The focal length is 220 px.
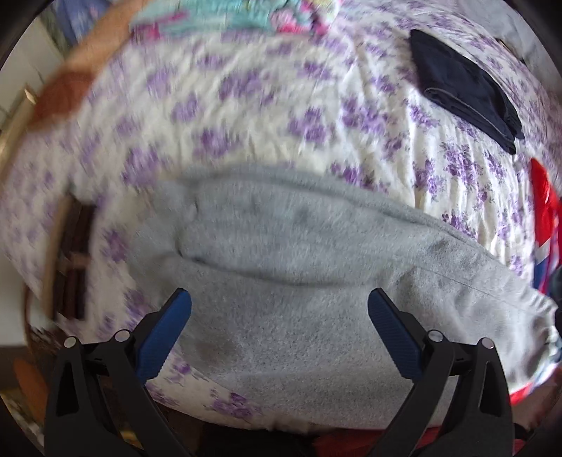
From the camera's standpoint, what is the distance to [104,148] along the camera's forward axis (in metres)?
0.22

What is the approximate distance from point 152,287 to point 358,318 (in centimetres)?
15.8

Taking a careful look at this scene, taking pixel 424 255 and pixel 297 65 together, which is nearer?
pixel 424 255

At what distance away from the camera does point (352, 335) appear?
134 mm

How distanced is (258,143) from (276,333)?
16.9 centimetres

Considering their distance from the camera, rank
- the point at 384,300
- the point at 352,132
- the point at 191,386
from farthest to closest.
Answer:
the point at 352,132, the point at 191,386, the point at 384,300

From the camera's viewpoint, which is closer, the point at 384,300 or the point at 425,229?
the point at 384,300

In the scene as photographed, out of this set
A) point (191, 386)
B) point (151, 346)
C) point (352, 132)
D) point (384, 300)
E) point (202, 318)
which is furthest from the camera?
point (352, 132)

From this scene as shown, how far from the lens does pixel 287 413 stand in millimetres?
126

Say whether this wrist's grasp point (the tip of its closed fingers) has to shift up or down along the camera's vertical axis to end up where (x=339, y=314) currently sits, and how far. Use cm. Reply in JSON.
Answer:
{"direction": "down", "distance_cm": 2.4}

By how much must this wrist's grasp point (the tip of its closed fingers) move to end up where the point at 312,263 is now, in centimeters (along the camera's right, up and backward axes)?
(2.5, 1.1, -2.8)

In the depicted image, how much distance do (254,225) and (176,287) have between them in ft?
0.22

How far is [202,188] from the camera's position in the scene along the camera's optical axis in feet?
0.46

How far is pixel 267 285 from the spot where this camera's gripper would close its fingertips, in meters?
0.008

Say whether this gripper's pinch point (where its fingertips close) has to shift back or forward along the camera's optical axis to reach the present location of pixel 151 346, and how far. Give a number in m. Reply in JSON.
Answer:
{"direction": "back", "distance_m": 0.068}

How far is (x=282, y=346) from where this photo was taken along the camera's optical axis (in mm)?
122

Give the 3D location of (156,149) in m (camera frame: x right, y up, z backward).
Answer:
(-0.146, 0.096, -0.213)

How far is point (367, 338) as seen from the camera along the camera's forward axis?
5.40 inches

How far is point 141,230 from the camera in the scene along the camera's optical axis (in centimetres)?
13.8

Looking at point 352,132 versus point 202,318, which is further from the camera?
point 352,132

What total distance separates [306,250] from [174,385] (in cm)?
19.0

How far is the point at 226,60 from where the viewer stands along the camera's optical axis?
23.5 cm

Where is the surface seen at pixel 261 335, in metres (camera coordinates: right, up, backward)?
(-0.011, -0.064, -0.122)

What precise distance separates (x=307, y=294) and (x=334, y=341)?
3.9 centimetres

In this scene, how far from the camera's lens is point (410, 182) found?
19.8 centimetres

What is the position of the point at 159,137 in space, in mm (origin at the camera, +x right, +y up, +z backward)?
(-146, 115, -216)

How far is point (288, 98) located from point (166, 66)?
0.23 meters
